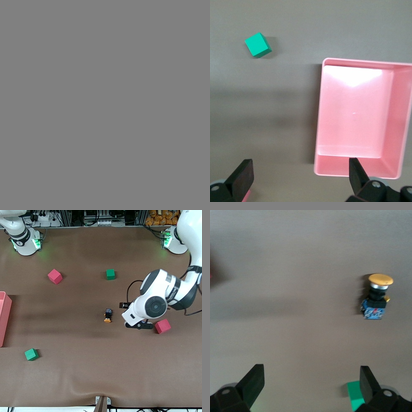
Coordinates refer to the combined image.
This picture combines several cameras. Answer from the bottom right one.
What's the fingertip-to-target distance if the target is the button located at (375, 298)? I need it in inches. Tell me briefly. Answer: 7.0 inches away.
